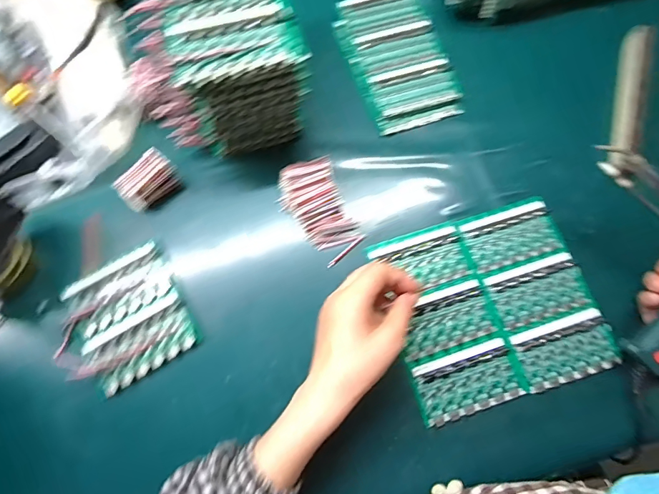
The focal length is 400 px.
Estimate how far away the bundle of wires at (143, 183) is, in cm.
45.7
